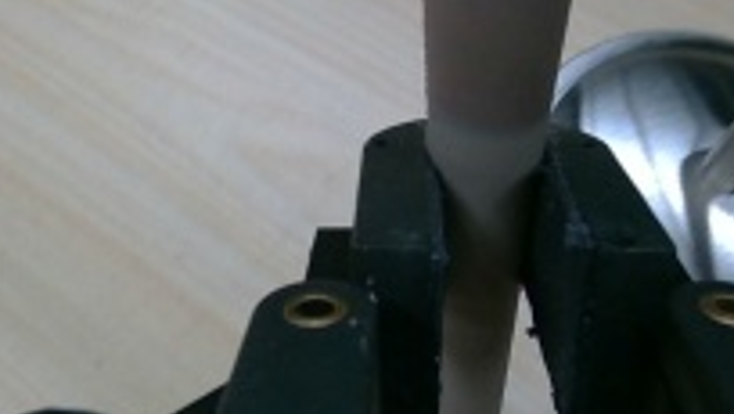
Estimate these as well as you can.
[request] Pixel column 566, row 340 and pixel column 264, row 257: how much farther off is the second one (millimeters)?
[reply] 197
